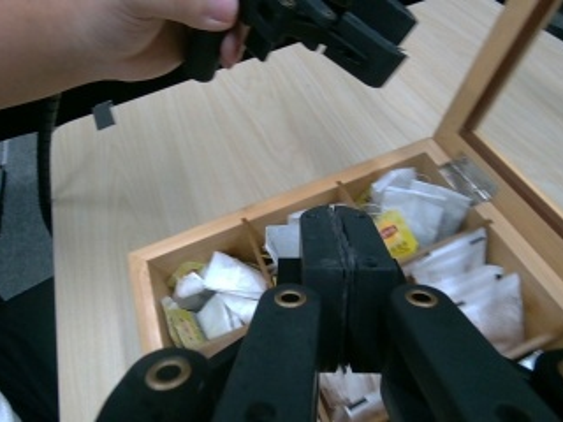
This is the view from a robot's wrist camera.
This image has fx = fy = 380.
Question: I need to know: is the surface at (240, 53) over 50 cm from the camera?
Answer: no

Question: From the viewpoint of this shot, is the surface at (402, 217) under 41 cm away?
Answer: yes

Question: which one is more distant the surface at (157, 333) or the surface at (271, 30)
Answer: the surface at (157, 333)

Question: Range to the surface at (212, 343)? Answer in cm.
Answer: roughly 21.8 cm

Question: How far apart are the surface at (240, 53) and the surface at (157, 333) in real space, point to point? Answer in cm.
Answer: roughly 17.9 cm

